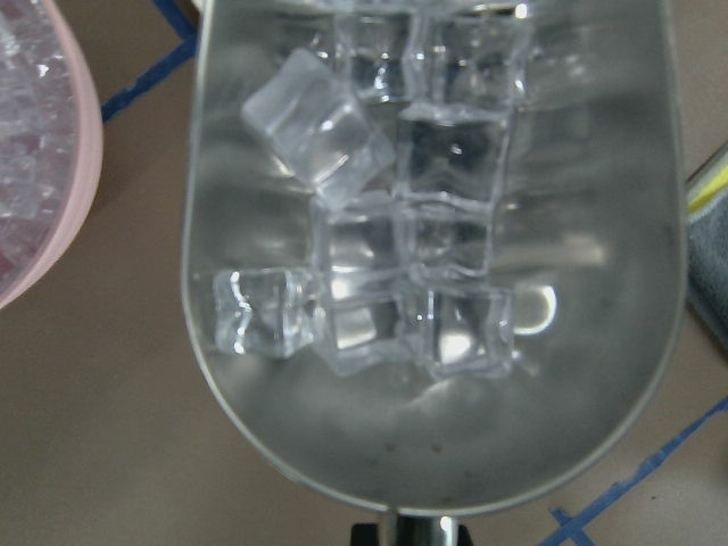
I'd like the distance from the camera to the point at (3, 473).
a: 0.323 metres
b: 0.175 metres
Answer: a: 0.323 metres
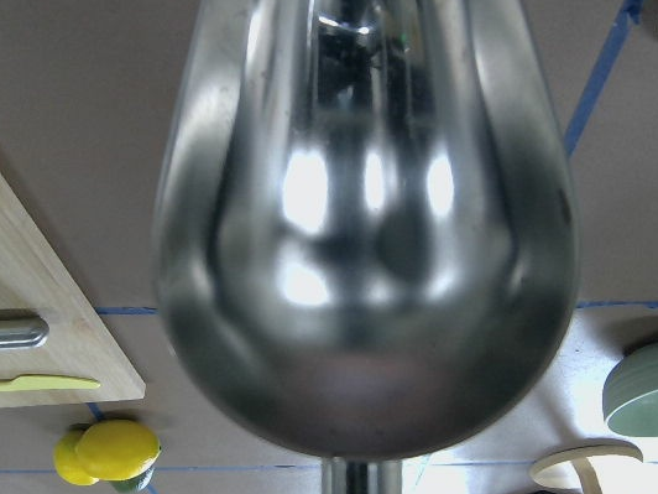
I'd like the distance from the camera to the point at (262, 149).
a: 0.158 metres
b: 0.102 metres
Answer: b: 0.102 metres
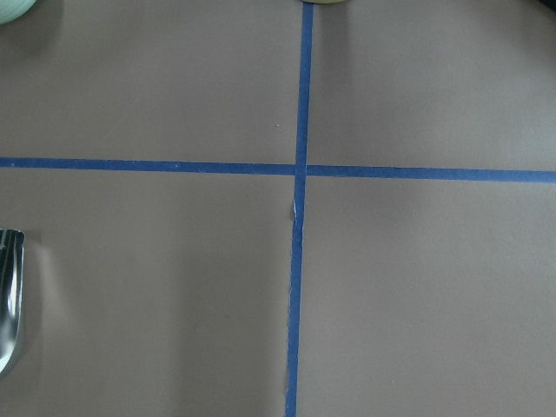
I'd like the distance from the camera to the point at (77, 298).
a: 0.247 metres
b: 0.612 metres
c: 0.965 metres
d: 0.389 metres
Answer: d: 0.389 metres
